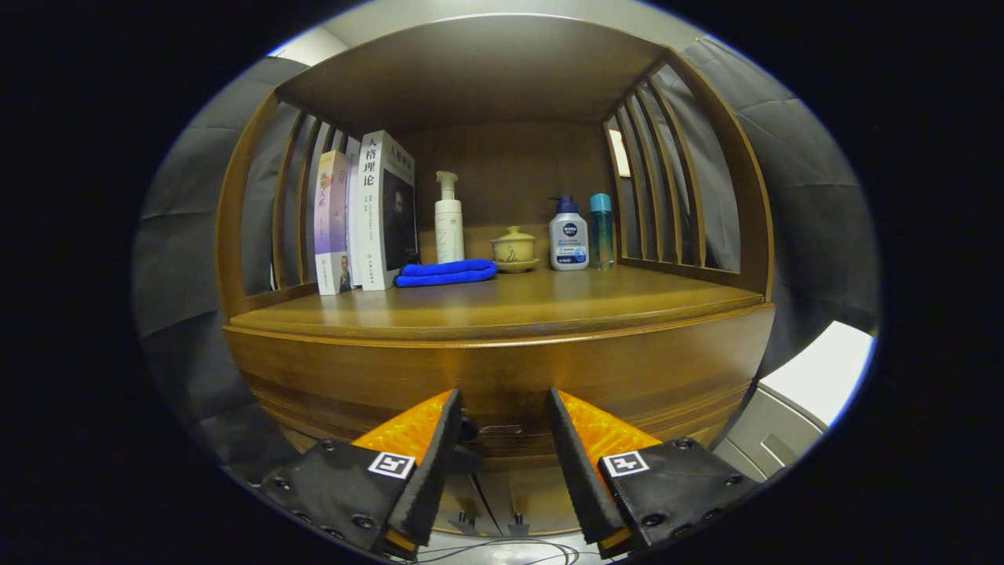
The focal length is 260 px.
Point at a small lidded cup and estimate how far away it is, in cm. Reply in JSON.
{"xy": [514, 247], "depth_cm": 38.3}
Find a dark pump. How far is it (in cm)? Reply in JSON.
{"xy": [568, 235], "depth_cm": 38.2}
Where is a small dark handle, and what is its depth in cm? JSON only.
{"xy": [500, 429], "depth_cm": 14.4}
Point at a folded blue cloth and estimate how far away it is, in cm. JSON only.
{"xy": [445, 272], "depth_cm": 32.2}
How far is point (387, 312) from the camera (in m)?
0.19
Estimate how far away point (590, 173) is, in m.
0.44
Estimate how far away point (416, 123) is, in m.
0.38
